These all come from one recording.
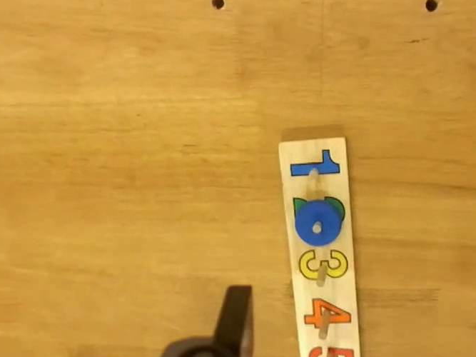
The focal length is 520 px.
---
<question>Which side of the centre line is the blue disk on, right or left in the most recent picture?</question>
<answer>right</answer>
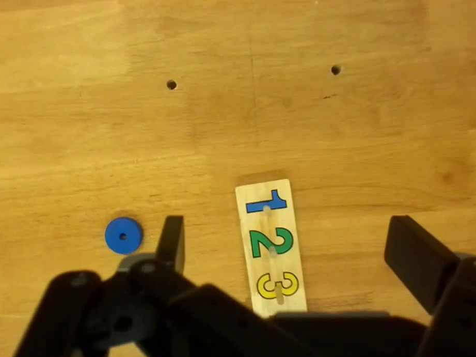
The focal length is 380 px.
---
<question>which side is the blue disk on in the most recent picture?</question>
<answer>left</answer>
